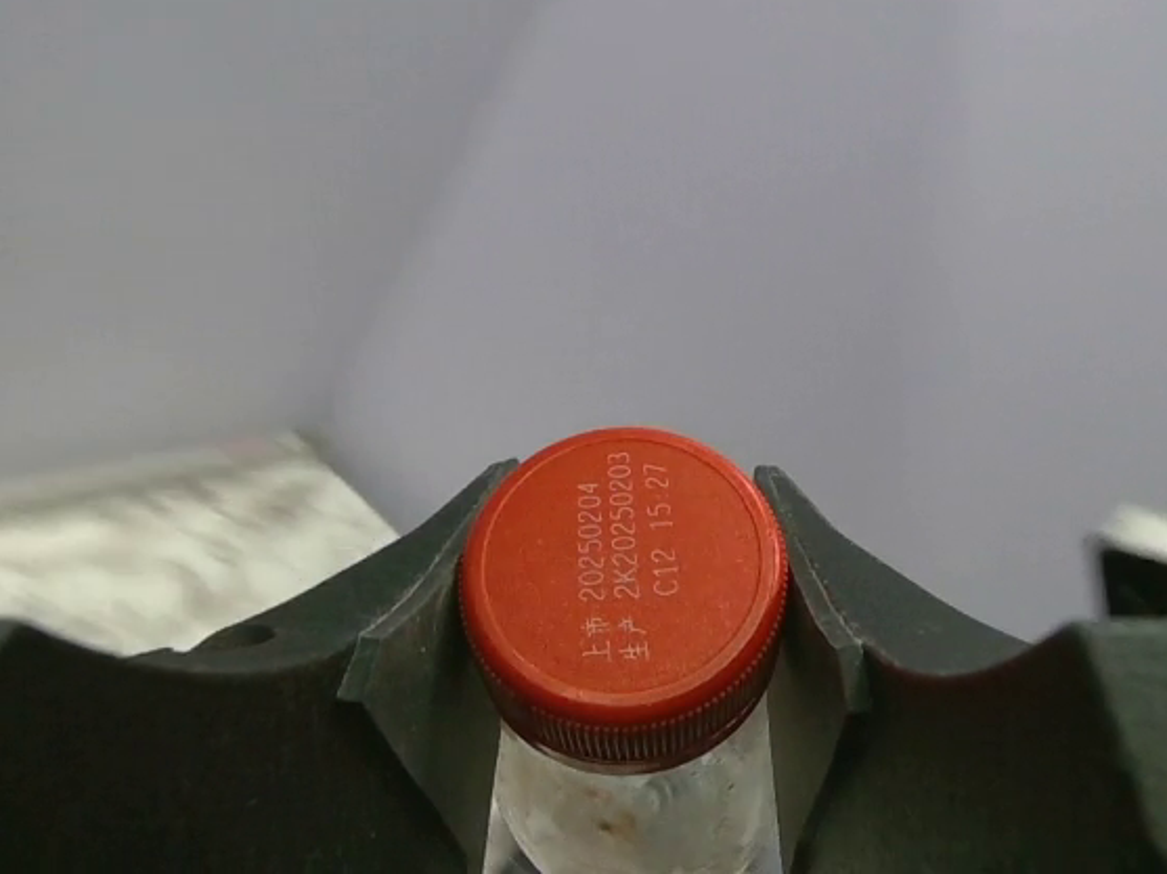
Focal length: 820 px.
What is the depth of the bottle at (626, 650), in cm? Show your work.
Actual span ≈ 3.4 cm
Edges: (474, 650), (776, 650)
Apparent span = 776 - 474 = 302 px
Distance = focal length × actual span / apparent span = 820 × 3.4 / 302 = 9.2 cm
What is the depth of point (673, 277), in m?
0.744
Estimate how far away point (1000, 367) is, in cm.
64.1
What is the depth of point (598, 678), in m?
0.087
